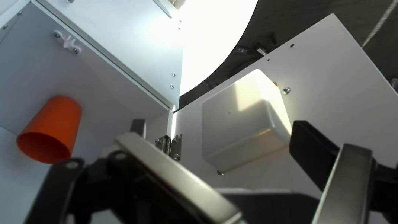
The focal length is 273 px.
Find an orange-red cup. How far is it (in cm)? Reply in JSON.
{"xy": [52, 131], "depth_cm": 37.1}
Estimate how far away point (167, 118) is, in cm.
42.3
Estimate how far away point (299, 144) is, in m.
0.154
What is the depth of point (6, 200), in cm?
43.9
